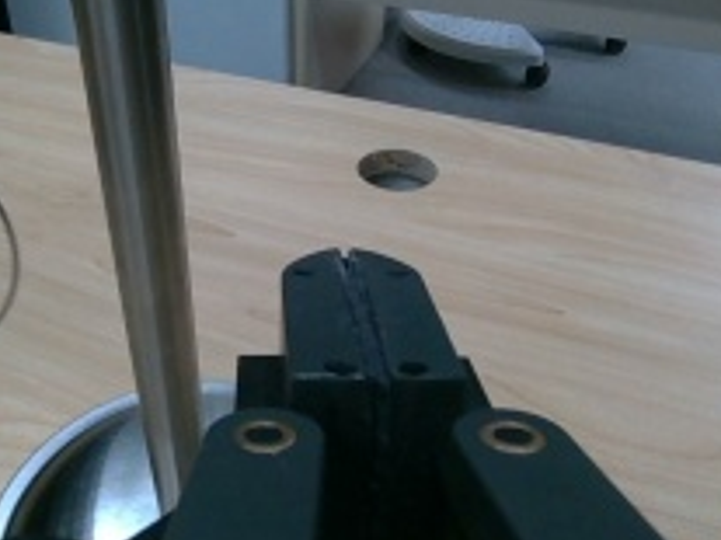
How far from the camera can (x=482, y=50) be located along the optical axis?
6.184 ft

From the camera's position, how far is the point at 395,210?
0.44m

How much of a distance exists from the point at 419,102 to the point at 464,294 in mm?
1505

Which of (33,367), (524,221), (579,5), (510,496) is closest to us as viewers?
(510,496)

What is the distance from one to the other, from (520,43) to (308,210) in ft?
5.24

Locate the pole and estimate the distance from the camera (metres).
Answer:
(127, 144), 0.161 metres

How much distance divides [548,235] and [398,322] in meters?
0.35

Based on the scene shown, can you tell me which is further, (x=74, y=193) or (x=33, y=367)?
(x=74, y=193)

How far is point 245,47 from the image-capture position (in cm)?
157.8

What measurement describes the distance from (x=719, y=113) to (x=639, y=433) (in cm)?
173.6

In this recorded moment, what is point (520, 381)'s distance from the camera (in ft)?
1.11

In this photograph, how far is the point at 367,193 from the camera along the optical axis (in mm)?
450

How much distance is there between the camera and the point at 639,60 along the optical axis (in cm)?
206.9

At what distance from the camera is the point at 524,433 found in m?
0.07

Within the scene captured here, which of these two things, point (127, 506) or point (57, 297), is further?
point (57, 297)

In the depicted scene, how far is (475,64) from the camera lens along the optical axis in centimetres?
201.7

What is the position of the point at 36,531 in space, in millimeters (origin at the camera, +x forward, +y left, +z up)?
(257, 115, -93)

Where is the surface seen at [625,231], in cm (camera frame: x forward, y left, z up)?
(43.2, -14.4, 2.1)
